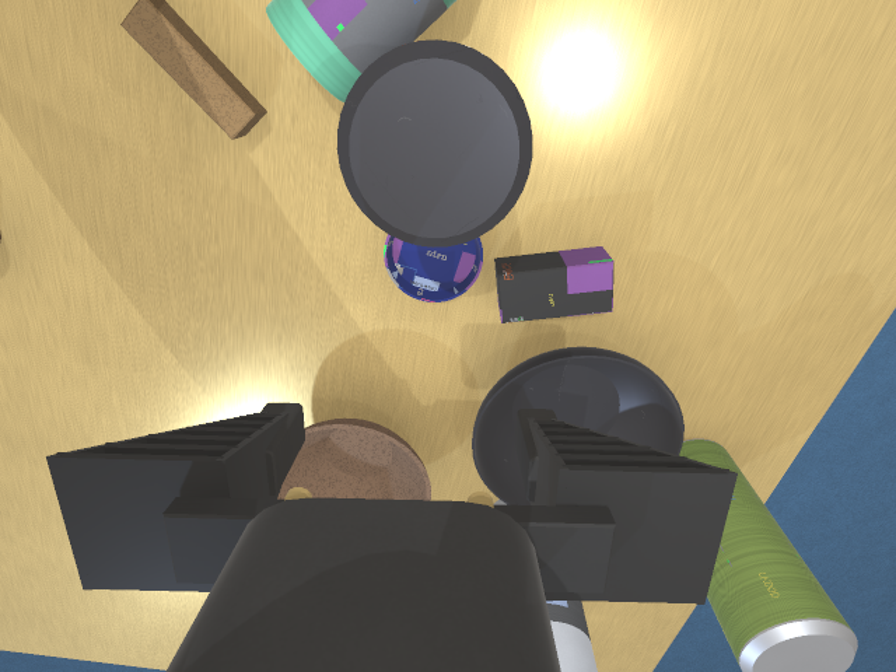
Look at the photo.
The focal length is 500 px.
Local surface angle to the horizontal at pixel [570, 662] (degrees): 64
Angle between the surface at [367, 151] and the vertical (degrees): 90
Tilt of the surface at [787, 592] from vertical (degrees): 0
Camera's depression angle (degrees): 62
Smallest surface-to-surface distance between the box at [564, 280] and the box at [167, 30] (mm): 139
